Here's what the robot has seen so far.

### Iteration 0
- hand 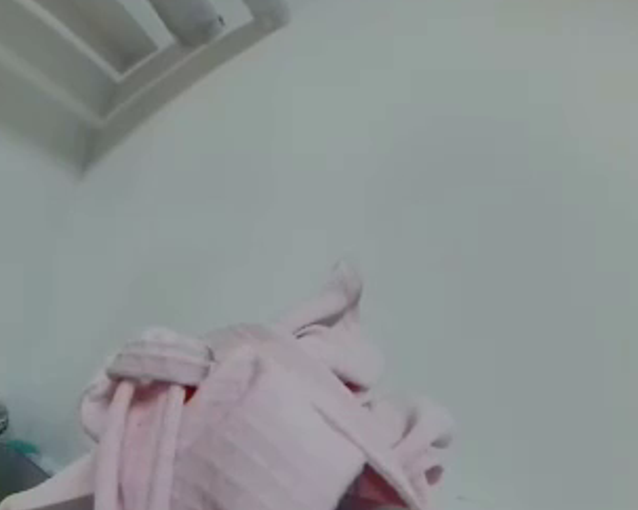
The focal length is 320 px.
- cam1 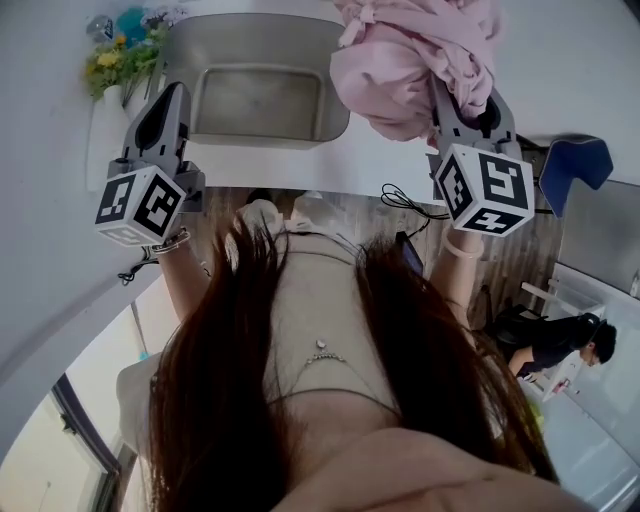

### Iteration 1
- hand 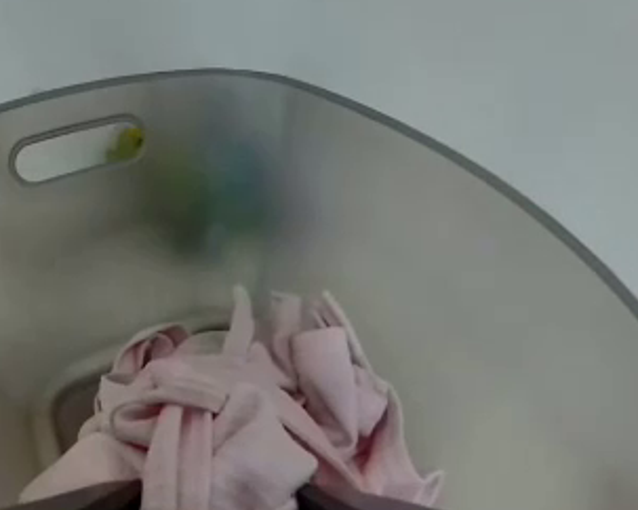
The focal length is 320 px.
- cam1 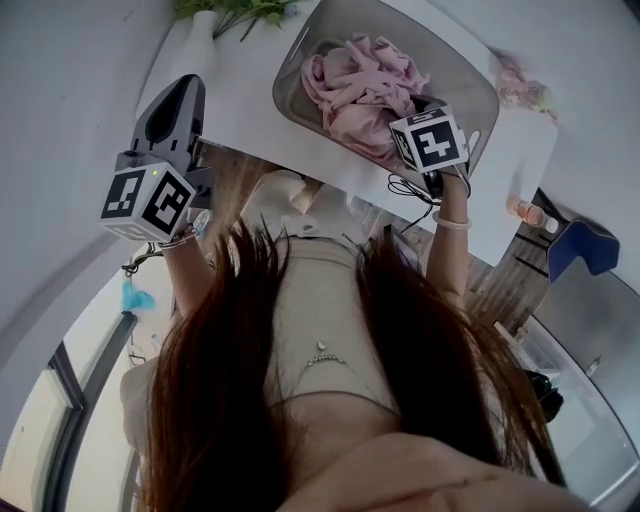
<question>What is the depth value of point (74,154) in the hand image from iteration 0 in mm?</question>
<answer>729</answer>
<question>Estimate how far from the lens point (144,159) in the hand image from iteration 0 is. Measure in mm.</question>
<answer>709</answer>
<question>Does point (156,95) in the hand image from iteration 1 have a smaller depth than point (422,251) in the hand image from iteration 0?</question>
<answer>Yep</answer>
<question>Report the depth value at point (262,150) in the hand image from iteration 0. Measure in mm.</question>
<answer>651</answer>
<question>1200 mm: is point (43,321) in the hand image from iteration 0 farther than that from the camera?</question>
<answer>Nope</answer>
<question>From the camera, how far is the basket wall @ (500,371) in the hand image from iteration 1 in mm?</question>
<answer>147</answer>
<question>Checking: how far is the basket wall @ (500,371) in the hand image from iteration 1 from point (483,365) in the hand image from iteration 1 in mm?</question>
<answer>9</answer>
